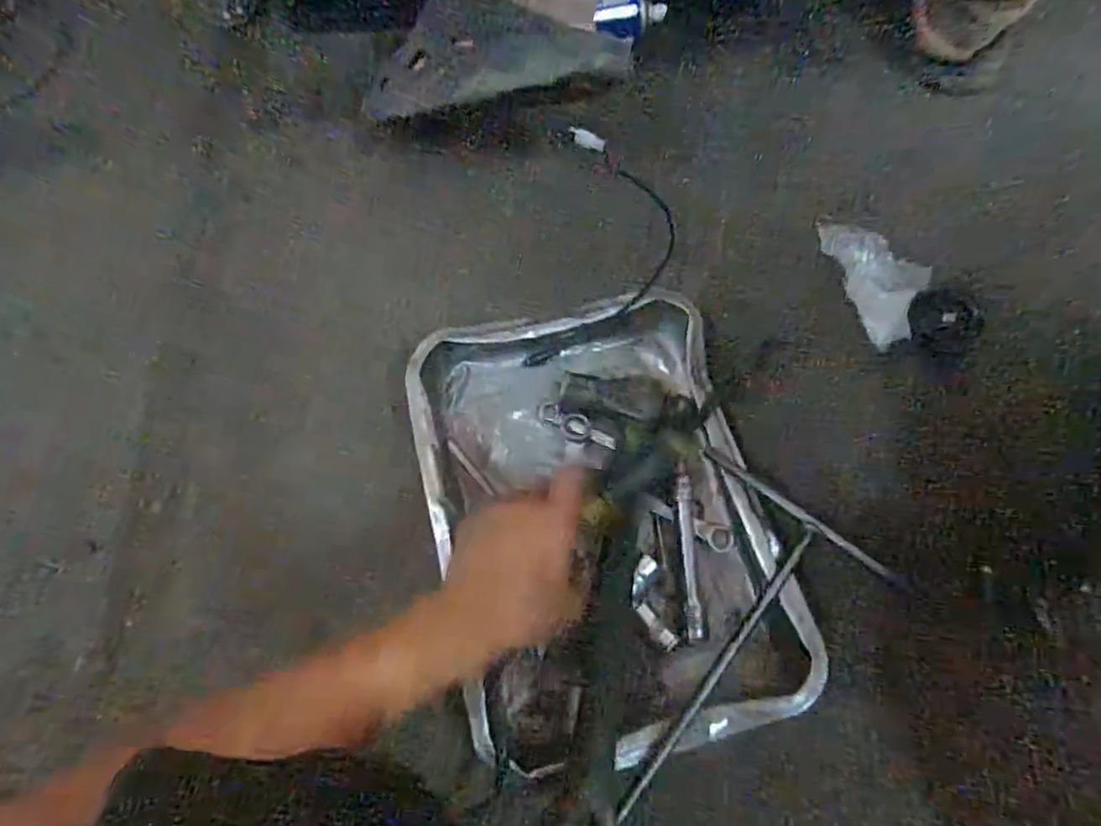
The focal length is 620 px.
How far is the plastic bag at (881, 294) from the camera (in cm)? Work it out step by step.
Edges: (819, 222), (887, 349)
Physical span ≈ 13.5 cm
Span in the image = √((887 − 819)² + (349 − 222)²) = 144 px
Distance = focal length × physical span / span in the image = 620 × 13.5 / 144 = 58.1 cm
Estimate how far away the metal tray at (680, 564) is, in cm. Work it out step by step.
Edges: (600, 298), (686, 752)
Physical span ≈ 36.8 cm
Span in the image = √((686 − 600)² + (752 − 298)²) = 462 px
Distance = focal length × physical span / span in the image = 620 × 36.8 / 462 = 49.4 cm
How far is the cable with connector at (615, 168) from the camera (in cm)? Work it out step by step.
Edges: (577, 126), (537, 364)
Physical span ≈ 22.4 cm
Span in the image = √((577 − 537)² + (364 − 126)²) = 241 px
Distance = focal length × physical span / span in the image = 620 × 22.4 / 241 = 57.6 cm
